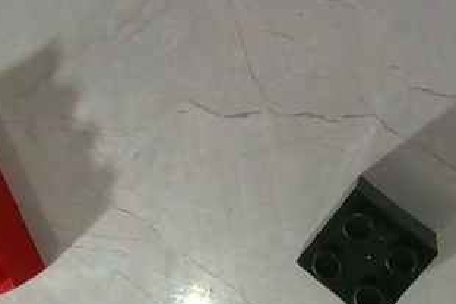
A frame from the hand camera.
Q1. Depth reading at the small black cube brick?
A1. 17.8 centimetres.

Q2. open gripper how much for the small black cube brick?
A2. 3.2 centimetres.

